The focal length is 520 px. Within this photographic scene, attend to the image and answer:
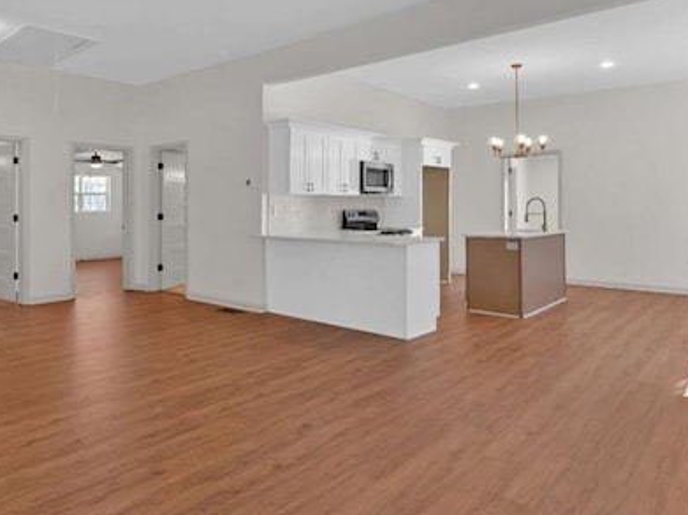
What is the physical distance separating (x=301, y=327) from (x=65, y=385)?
242 cm

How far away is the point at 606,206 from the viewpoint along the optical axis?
8.28 m

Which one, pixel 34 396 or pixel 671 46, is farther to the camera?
pixel 671 46

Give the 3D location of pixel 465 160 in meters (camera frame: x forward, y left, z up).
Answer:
(9.48, -2.09, 1.74)

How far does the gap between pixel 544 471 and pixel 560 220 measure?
21.9ft

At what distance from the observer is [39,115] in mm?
6111

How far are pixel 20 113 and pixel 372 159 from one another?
4.70m

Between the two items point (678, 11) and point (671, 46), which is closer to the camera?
point (678, 11)

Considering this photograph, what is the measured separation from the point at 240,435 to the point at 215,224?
157 inches

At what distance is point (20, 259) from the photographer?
620 cm

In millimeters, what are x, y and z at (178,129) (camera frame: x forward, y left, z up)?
(6701, 2260, 1751)

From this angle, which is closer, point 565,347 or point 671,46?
point 565,347

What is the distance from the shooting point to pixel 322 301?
17.9ft

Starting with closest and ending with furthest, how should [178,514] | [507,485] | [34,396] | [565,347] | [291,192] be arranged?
1. [178,514]
2. [507,485]
3. [34,396]
4. [565,347]
5. [291,192]

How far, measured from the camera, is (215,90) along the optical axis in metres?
6.26

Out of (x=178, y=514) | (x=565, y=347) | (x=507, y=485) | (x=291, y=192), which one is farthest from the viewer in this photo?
(x=291, y=192)

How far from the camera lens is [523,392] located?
3.65 metres

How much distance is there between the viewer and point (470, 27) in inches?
168

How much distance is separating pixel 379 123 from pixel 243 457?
6.32m

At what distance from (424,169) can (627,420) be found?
5682 mm

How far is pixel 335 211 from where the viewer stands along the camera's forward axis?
23.9 feet

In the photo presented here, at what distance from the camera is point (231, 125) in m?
6.11

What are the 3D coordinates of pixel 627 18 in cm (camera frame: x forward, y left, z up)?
(515, -262, 227)
